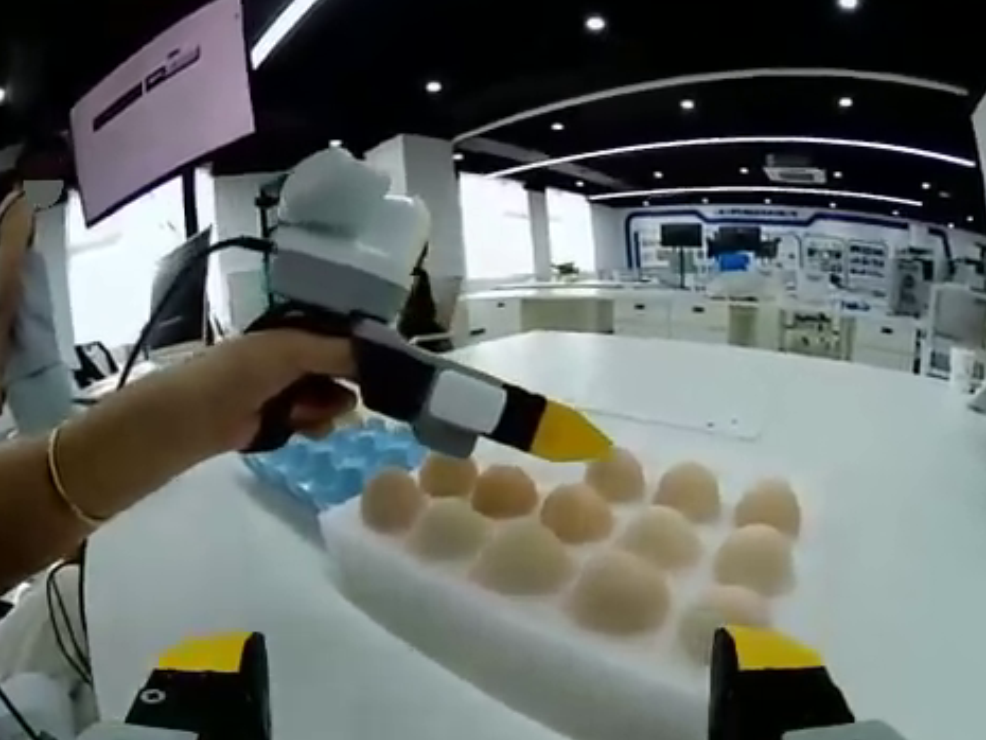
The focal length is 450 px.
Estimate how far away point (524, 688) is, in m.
0.179
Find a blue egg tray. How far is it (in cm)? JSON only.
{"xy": [323, 473], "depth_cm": 36.9}
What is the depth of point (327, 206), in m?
0.173
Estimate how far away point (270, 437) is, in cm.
20.8
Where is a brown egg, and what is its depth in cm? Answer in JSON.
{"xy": [503, 495], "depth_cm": 28.0}
